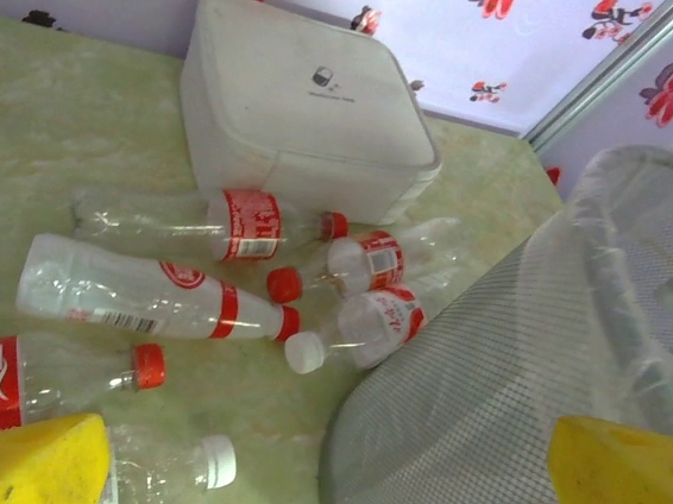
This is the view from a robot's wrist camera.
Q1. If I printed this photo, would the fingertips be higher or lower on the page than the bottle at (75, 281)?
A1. Lower.

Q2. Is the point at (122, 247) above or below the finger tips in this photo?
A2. Above.

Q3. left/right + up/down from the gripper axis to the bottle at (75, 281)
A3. Left by 16.4 cm, then down by 8.4 cm.

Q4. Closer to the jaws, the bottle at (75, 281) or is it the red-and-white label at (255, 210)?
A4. The bottle.

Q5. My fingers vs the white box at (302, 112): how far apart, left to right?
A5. Left by 2.8 cm.

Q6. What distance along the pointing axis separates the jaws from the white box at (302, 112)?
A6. ~39.0 cm.

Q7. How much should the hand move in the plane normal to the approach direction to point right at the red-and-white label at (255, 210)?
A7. Left by 6.4 cm, then down by 8.1 cm.

